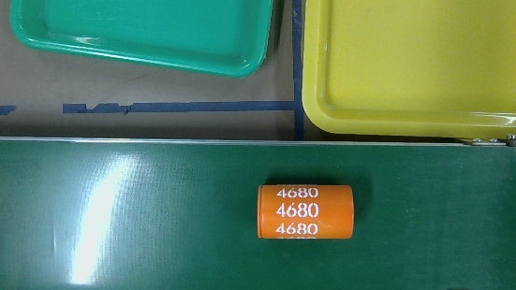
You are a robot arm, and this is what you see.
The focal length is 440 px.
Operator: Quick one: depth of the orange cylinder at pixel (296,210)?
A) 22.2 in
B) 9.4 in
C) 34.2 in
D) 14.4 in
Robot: D
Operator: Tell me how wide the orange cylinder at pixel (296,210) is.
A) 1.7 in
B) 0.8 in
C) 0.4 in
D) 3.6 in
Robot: A
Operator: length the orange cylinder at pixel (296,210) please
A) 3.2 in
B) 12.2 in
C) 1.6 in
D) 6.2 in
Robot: A
